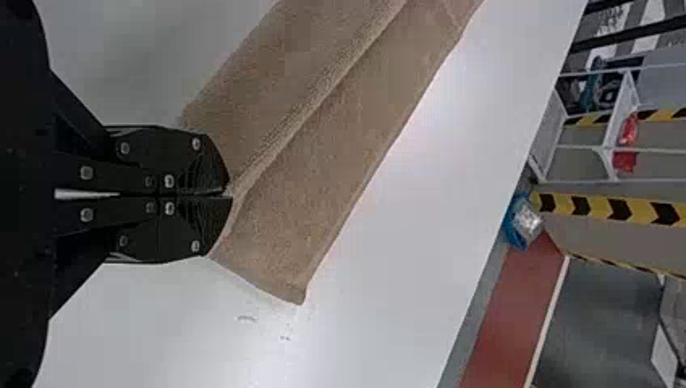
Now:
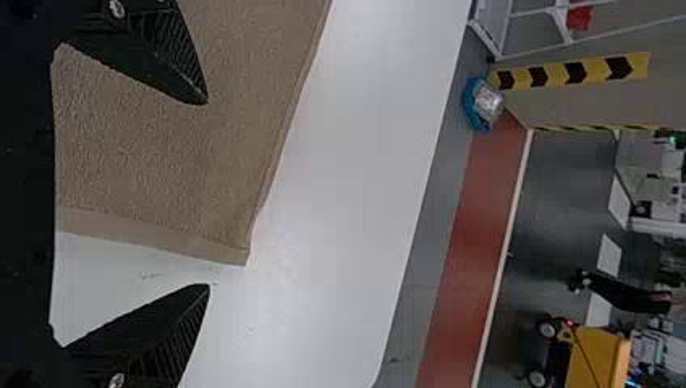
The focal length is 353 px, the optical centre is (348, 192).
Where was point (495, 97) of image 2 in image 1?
[535, 218]
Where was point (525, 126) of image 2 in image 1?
[561, 251]
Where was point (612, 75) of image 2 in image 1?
[658, 219]
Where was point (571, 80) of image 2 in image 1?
[615, 216]
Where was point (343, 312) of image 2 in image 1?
out of view
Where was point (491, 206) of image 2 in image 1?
[518, 327]
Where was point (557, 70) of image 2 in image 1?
[600, 203]
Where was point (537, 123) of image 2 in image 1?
[575, 250]
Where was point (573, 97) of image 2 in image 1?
[617, 234]
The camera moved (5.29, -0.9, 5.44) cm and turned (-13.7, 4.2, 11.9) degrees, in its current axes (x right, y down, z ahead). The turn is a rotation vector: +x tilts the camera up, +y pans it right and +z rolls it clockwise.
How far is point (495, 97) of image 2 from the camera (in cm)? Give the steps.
Same point in image 1: (535, 218)
Lens distortion: small
Corrected for the turn = (535, 218) rotated by (13.7, -4.2, -11.9) degrees = (500, 98)
Parallax in x = 500 - 495 = 5 px, too small to triangulate
Depth by eye ≈ 207.8 cm
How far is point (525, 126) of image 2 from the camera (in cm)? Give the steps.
Same point in image 1: (561, 251)
Lens distortion: small
Corrected for the turn = (561, 251) rotated by (13.7, -4.2, -11.9) degrees = (526, 125)
Parallax in x = 526 - 525 = 1 px, too small to triangulate
Depth by eye ≈ 278.3 cm
